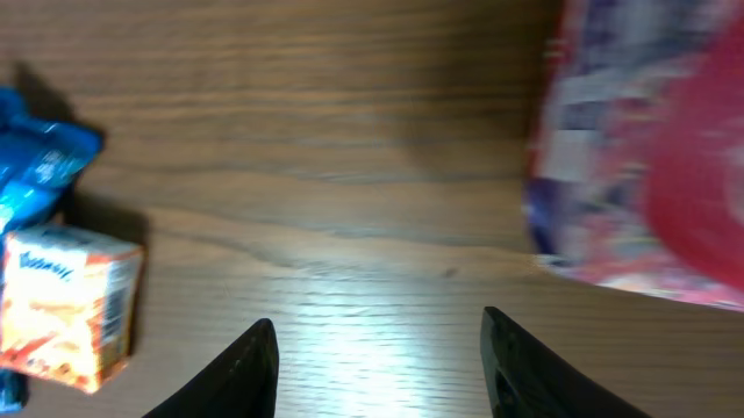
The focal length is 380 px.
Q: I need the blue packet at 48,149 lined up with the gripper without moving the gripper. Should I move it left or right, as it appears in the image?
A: right
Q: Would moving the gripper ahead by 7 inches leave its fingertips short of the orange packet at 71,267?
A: no
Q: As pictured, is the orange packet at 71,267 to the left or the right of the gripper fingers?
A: left
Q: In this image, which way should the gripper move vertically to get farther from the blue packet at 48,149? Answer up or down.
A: down
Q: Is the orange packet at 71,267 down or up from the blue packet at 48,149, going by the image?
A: down
